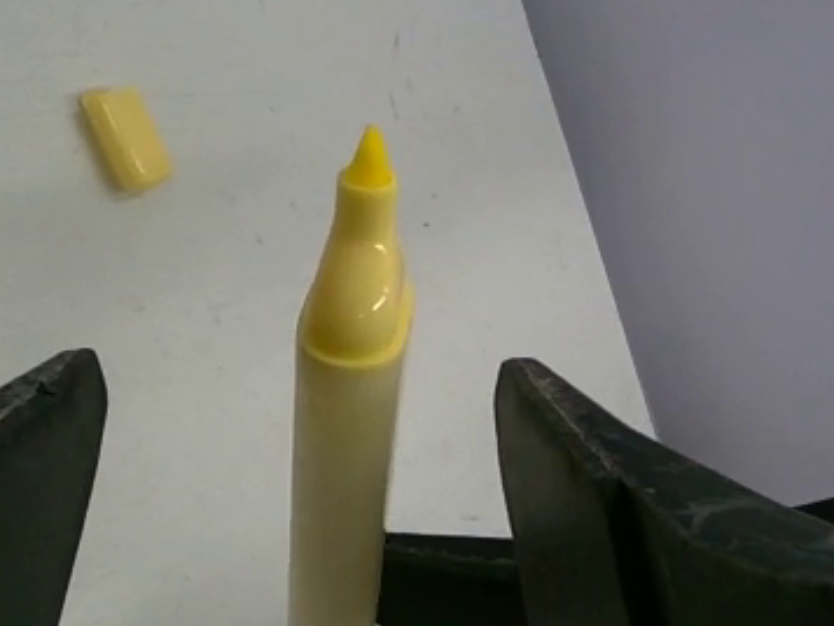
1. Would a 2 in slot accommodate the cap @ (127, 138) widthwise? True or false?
true
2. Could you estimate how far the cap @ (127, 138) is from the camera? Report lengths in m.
0.361 m
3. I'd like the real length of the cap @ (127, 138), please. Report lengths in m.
0.042 m
